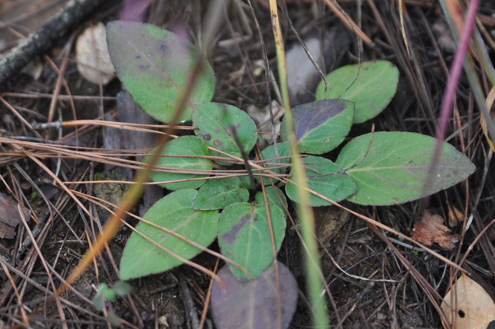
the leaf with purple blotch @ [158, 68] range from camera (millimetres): 162
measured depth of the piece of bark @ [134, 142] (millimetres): 168
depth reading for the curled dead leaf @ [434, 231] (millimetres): 152
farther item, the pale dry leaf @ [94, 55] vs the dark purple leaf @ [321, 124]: pale dry leaf
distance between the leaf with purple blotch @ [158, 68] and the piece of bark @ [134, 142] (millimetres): 27
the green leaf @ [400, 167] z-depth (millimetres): 145
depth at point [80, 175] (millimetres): 162
